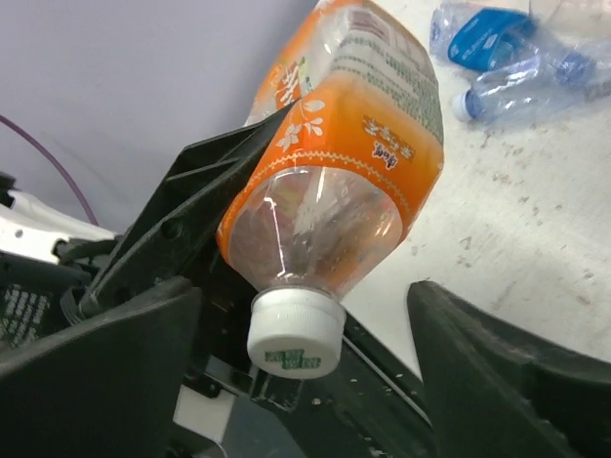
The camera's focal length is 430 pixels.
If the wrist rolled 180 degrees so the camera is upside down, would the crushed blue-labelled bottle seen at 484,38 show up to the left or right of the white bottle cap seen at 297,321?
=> Left
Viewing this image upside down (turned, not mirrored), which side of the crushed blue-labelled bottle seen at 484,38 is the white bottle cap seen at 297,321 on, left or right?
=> Right
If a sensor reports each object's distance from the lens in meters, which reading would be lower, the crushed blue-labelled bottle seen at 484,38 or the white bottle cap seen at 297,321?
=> The white bottle cap
